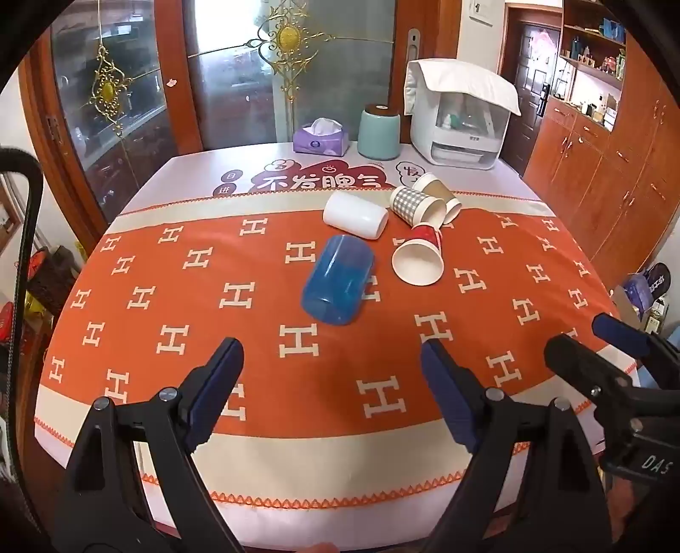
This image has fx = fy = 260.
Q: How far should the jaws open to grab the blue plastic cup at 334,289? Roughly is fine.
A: 7 cm.
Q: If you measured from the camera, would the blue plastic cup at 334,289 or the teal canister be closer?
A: The blue plastic cup.
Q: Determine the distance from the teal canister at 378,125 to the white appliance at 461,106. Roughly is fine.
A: 24 cm.
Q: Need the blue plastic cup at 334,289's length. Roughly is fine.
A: 12 cm.
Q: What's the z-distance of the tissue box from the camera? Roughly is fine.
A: 64 cm.
